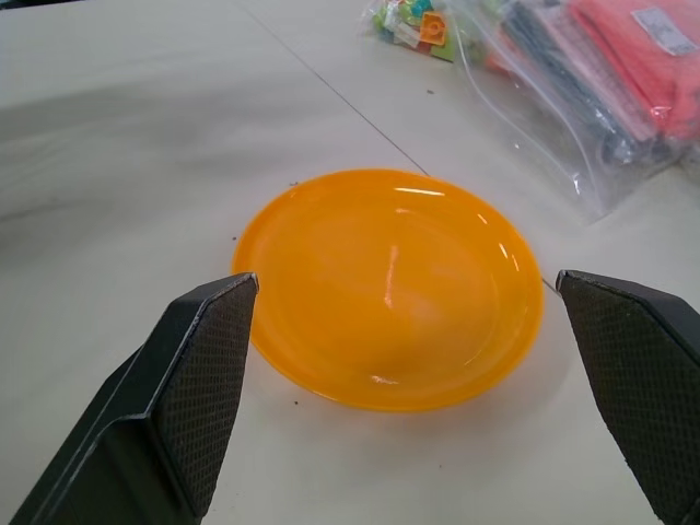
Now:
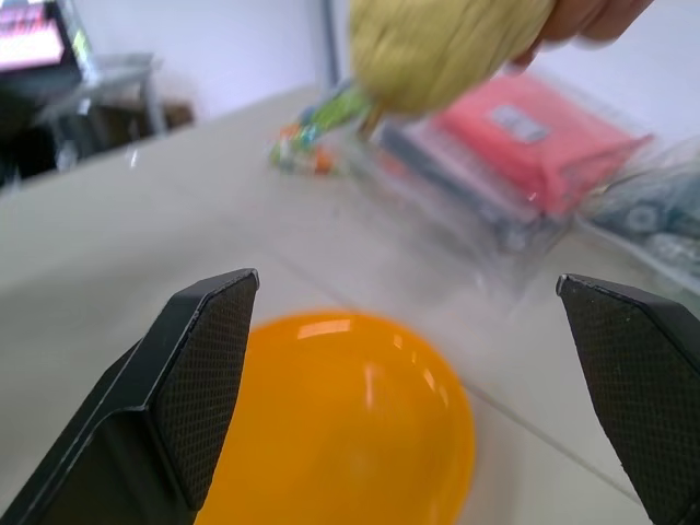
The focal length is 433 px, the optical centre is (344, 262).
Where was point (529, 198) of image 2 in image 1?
[652, 114]
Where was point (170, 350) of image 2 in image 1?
on the gripper
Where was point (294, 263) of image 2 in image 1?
[383, 125]
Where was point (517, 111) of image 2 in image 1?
[669, 18]
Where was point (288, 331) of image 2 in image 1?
[370, 181]
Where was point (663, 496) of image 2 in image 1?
on the gripper
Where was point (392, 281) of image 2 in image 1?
[480, 165]
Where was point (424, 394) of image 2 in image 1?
[497, 266]
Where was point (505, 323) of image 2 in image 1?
[590, 228]
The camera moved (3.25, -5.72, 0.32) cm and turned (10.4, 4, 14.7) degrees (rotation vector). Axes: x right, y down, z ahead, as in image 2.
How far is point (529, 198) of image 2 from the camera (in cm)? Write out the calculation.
Same point in image 1: (652, 114)
Lens distortion: small
Without the rotation = (652, 114) rotated by (-10.4, -4, -14.7) degrees = (561, 139)
Disparity in y = 139 - 198 = -59 px
Pixels from centre = 139 - 262 = -123 px
Depth = (focal length * move down - pixels from centre * move ahead) / disparity = (433 * (-5.72) - (-123) * 0.32) / (-59) = (-2476.76 - (-39.36)) / (-59) = -2437.4 / (-59) = 41.3 cm
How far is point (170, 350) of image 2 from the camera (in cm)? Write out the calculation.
Same point in image 1: it moves with the camera, so can't triangulate
Depth ≈ 6.3 cm
